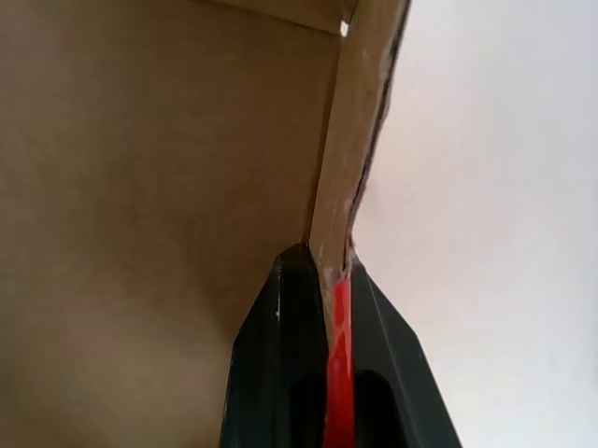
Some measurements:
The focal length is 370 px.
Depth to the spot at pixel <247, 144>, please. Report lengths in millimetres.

104

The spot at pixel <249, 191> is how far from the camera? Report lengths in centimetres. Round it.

10

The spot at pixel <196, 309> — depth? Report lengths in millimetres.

105

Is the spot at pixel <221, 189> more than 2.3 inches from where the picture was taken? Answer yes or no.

yes

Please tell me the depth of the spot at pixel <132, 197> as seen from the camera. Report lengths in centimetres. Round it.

10

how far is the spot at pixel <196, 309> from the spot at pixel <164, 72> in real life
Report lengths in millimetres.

68

